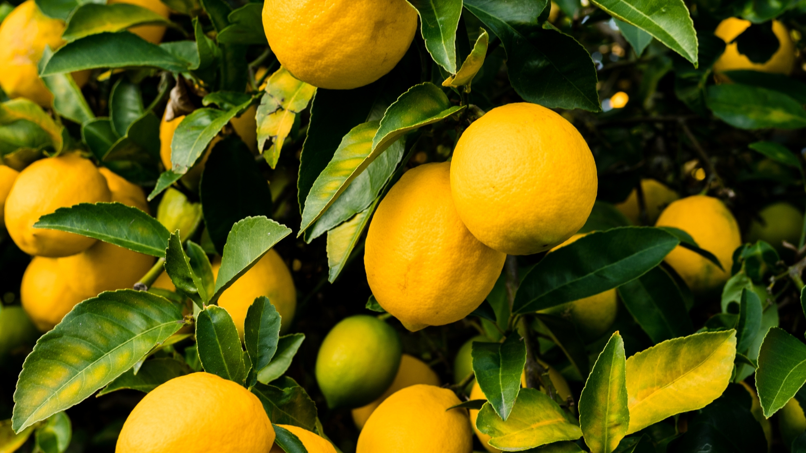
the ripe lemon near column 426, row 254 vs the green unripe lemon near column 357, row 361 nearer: ripe lemon
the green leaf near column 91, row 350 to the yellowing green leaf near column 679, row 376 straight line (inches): 11
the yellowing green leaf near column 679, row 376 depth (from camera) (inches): 14
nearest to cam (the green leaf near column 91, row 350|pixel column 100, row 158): green leaf near column 91, row 350
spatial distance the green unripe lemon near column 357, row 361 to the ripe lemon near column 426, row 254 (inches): 6
